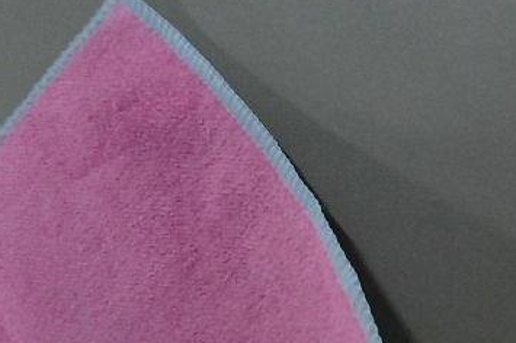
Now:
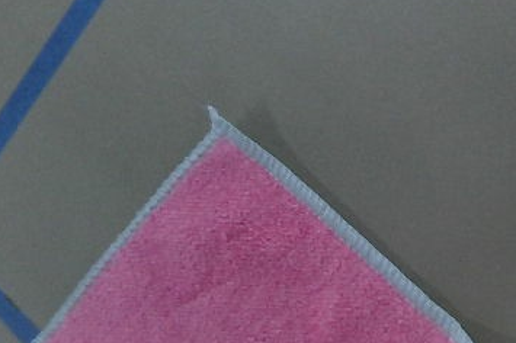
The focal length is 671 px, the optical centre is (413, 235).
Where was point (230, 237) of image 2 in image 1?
[121, 108]
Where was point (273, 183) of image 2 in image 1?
[170, 52]
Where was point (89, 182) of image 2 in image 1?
out of view
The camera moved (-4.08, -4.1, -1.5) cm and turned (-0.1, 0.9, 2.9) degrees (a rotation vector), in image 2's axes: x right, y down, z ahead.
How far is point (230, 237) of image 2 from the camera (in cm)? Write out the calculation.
Same point in image 1: (121, 108)
Lens distortion: small
Corrected for the turn = (121, 108) rotated by (0.1, -0.9, -2.9) degrees = (102, 121)
Parallax in x = 102 - 230 = -128 px
Pixels from centre = 102 - 413 = -311 px
Depth = (focal length × move right - pixels from centre × move ahead) / parallax = (671 × (-4.08) - (-311) × (-1.5)) / (-128) = (-2737.68 - 466.5) / (-128) = -3204.18 / (-128) = 25.0 cm
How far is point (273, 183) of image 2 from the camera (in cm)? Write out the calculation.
Same point in image 1: (170, 52)
Lens distortion: small
Corrected for the turn = (170, 52) rotated by (0.1, -0.9, -2.9) degrees = (149, 63)
Parallax in x = 149 - 273 = -124 px
Pixels from centre = 149 - 413 = -264 px
Depth = (focal length × move right - pixels from centre × move ahead) / parallax = (671 × (-4.08) - (-264) × (-1.5)) / (-124) = (-2737.68 - 396) / (-124) = -3133.68 / (-124) = 25.3 cm
